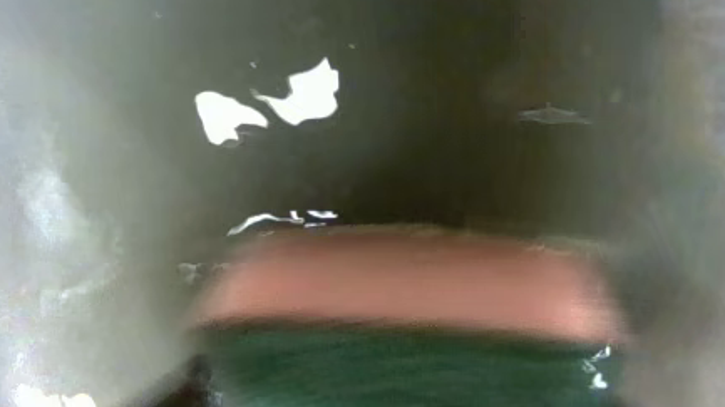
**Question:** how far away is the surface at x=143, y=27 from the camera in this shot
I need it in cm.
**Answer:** about 8.0 cm

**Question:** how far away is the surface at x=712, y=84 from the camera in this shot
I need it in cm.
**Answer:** about 7.7 cm

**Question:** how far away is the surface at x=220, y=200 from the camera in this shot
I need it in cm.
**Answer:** about 9.0 cm

